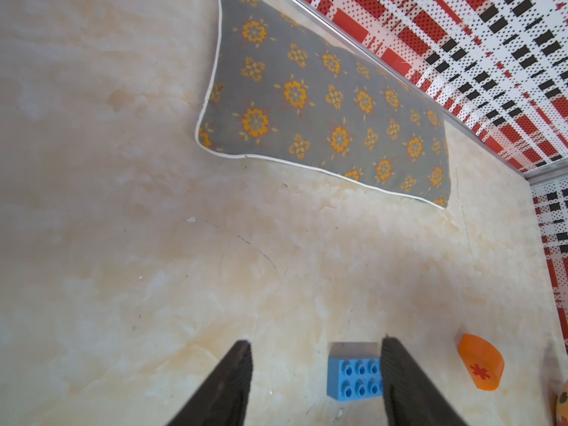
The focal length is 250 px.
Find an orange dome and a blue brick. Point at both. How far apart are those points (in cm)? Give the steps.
Orange dome: pixel (481, 362), depth ≈ 34.4 cm
Blue brick: pixel (355, 372), depth ≈ 24.4 cm
Offset across the image ≈ 19.4 cm
Depth offset = 34.4 - 24.4 = 10.0 cm
Straight-line distance = √(offset across the image² + depth offset²) = √(19.4² + 10.0²) = 21.8 cm
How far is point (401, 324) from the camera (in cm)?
31.8
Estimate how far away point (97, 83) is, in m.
0.205
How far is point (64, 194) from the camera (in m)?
0.178
